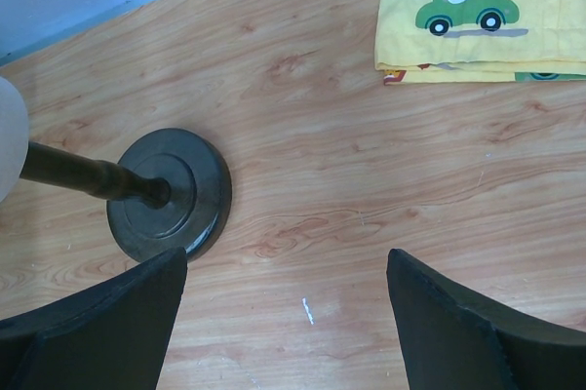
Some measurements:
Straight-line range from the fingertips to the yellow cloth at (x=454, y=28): 31.6 cm.
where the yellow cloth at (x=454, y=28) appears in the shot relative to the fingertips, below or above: Above.
